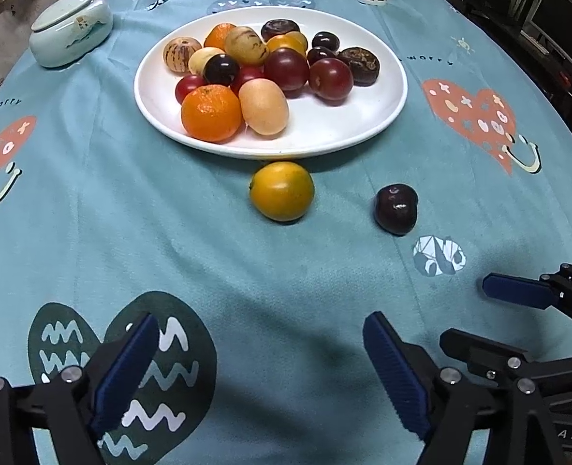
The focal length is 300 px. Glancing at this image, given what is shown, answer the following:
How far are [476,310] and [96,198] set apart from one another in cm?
30.2

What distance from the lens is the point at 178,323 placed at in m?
0.165

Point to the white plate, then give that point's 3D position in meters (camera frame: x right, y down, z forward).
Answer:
(385, 116), at (0.082, -0.093, 0.218)

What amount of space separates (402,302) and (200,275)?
13.2 cm

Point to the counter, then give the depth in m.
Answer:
(163,227), 0.191 m

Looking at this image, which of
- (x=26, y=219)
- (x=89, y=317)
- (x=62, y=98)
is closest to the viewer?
(x=89, y=317)

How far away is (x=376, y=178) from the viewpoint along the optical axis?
0.221m

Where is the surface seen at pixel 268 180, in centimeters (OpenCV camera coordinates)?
(-1.0, -3.2, 17.9)

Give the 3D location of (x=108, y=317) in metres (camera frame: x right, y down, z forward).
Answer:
(-0.113, 0.055, 0.161)

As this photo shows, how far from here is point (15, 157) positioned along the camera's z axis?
8.22 inches

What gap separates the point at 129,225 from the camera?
0.623ft

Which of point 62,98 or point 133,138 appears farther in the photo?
point 62,98

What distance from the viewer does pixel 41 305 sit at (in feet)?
0.514

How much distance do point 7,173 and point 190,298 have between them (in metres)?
0.249

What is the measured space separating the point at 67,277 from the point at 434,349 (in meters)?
0.258

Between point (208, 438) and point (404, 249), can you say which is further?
point (404, 249)

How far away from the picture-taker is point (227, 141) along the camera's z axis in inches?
8.66

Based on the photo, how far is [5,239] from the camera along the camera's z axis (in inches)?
6.80

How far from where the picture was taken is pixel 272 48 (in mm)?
239
